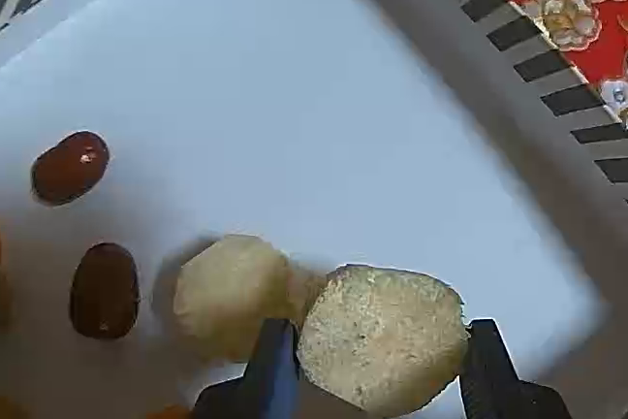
[request] Is it wrong to say the pale peeled fruit chunk at column 385, row 336 isn't to the right of the pale rough round fruit at column 235, row 283?
[reply] yes
[request] Along the image's horizontal, which way should someone push the pale peeled fruit chunk at column 385, row 336 to move it toward the pale rough round fruit at column 235, row 283, left or right?
[reply] left
